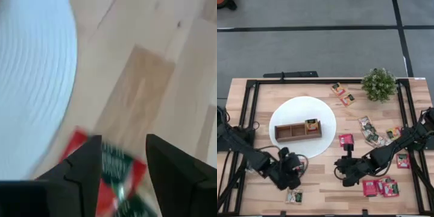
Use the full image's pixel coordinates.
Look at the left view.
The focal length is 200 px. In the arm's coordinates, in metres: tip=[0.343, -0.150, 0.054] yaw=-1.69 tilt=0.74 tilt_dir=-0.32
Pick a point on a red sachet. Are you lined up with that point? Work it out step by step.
Red sachet: at (115, 166)
Going straight down, the gripper lands at: (109, 157)
Gap right in the image: about 0.006 m
Gap up in the image: about -0.006 m
Image right, in the arm's axes = (cos(yaw), sin(yaw)) = (cos(-1.69), sin(-1.69)) = (-0.119, -0.993)
Image up, in the arm's axes = (-sin(yaw), cos(yaw)) = (0.993, -0.119)
Move = gap right * image right + gap up * image up = 0.006 * (-0.119, -0.993) + (-0.006) * (0.993, -0.119) = (-0.007, -0.005) m
Target = tip + move = (0.343, -0.150) + (-0.007, -0.005) = (0.336, -0.155) m
Distance to move = sqrt((-0.007)^2 + (-0.005)^2) = 0.009 m
Lined up (within 0.02 m)? 0.009 < 0.02, so yes
